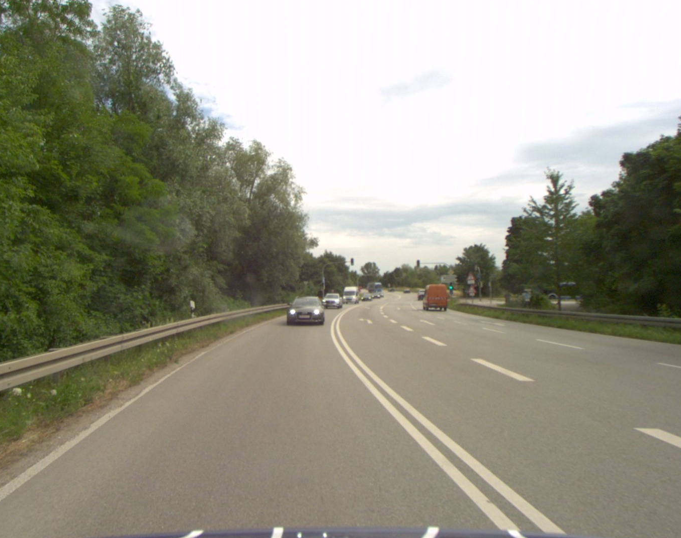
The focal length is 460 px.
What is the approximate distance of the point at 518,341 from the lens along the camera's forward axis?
17.4 metres

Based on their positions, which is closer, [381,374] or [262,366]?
[381,374]

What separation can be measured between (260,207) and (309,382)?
3008 cm

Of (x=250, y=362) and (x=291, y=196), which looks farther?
(x=291, y=196)

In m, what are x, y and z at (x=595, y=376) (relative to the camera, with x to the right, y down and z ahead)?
(5.05, 2.20, 9.96)

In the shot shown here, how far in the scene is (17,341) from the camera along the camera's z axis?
752cm

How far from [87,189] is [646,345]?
1787cm

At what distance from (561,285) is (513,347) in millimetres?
18390

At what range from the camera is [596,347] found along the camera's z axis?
15.9m

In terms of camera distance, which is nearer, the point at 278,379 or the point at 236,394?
the point at 236,394

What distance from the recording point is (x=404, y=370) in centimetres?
1002

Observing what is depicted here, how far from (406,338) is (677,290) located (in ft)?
78.8

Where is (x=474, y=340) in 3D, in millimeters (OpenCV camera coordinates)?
(4730, 2661, 17497)

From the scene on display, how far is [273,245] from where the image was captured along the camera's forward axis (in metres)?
36.4

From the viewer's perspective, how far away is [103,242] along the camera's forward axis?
13.2m

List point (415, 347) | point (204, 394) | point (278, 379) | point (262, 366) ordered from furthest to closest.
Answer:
point (415, 347) > point (262, 366) > point (278, 379) > point (204, 394)

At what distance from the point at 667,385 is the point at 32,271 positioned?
11717 mm

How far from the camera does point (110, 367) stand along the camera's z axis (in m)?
8.52

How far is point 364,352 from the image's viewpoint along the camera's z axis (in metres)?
13.1

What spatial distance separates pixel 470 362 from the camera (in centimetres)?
1154

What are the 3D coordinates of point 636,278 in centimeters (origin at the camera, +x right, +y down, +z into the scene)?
(1758, 73, 3066)

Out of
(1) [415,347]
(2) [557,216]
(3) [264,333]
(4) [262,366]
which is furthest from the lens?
(2) [557,216]

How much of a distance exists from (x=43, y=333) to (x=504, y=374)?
30.6 ft
